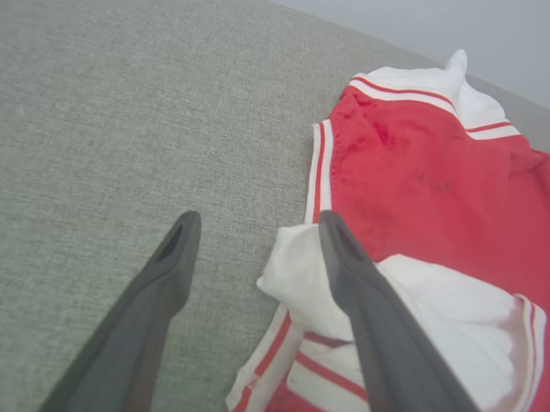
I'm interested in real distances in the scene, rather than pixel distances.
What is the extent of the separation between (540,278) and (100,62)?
318 millimetres

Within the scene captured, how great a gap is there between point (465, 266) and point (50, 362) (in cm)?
20.4

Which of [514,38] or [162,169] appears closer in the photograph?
[162,169]

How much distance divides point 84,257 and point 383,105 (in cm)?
20.8

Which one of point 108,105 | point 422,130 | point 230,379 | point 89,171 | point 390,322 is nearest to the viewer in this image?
point 390,322

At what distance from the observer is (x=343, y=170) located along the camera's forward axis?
0.185 metres

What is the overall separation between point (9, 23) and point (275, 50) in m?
0.190

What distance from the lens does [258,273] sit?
14.4 centimetres

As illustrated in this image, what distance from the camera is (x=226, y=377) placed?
0.398 ft

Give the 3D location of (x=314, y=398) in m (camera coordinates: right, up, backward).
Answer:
(0.015, -0.072, -0.115)

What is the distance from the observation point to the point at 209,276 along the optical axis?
13.8cm

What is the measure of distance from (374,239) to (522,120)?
0.935 ft

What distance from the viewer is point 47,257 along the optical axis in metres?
0.124

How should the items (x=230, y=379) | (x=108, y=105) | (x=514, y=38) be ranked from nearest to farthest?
(x=230, y=379), (x=108, y=105), (x=514, y=38)

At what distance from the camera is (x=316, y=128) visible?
0.194 meters

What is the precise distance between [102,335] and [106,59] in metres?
0.195

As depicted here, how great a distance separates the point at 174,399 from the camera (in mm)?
113

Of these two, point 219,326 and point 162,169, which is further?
point 162,169

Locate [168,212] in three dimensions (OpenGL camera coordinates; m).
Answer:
(-0.052, -0.003, -0.148)

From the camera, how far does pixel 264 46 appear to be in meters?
0.253

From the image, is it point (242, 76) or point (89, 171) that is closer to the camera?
point (89, 171)

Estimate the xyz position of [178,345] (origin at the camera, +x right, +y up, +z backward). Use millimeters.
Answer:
(-39, -56, -121)

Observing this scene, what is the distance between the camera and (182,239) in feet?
0.280
